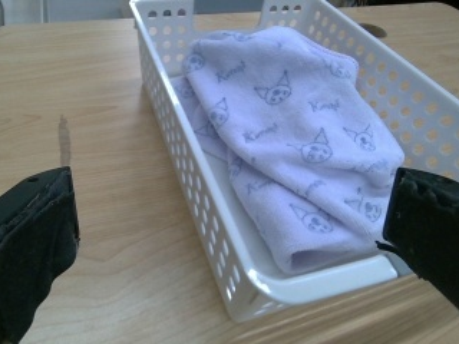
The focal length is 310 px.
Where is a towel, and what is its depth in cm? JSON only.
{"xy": [306, 138], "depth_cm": 21.4}
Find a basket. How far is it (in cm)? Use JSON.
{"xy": [448, 139], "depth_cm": 23.5}
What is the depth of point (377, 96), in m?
0.29
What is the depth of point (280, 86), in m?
0.24
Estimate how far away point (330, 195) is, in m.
0.20
